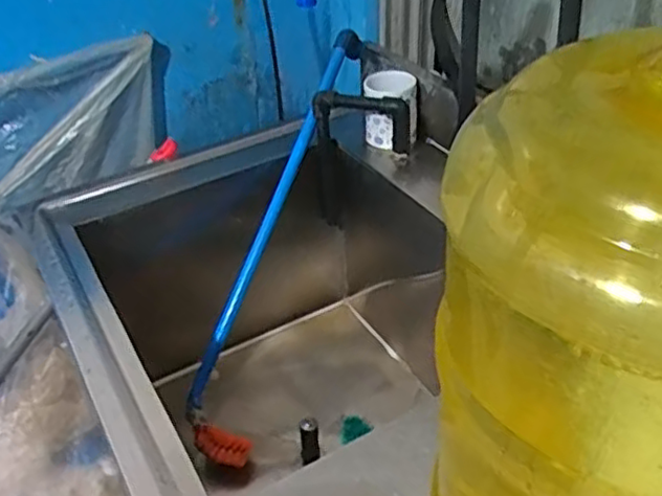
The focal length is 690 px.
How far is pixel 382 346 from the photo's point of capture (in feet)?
4.12

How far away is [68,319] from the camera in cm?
80.8

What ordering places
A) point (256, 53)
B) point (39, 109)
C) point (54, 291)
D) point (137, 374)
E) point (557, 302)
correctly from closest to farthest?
point (557, 302), point (137, 374), point (54, 291), point (39, 109), point (256, 53)

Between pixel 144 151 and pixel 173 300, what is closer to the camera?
pixel 173 300

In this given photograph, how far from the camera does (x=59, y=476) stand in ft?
4.21

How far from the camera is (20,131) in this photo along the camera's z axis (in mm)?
1162

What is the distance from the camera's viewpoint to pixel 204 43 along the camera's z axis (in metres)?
1.24

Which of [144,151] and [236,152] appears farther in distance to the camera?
[144,151]

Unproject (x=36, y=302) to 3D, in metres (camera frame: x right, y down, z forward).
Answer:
(-0.506, 0.094, 1.191)

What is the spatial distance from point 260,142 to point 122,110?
0.26 metres

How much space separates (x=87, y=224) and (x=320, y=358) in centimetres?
47.0

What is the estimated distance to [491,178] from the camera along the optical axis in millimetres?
342

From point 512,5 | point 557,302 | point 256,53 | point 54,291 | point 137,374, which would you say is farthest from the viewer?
point 256,53

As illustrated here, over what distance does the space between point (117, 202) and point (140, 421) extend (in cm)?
44.0

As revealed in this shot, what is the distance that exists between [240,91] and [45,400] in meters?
0.66

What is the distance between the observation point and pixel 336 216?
1.20m

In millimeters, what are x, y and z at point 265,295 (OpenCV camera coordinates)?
(-116, 84, 1225)

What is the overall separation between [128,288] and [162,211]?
5.26 inches

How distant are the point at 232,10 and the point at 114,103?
267 mm

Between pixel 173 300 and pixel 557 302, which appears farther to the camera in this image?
pixel 173 300

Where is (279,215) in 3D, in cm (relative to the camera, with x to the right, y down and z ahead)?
(-8.3, -5.3, 111.5)

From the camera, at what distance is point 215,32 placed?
1245mm

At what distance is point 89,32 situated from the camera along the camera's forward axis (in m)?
1.20
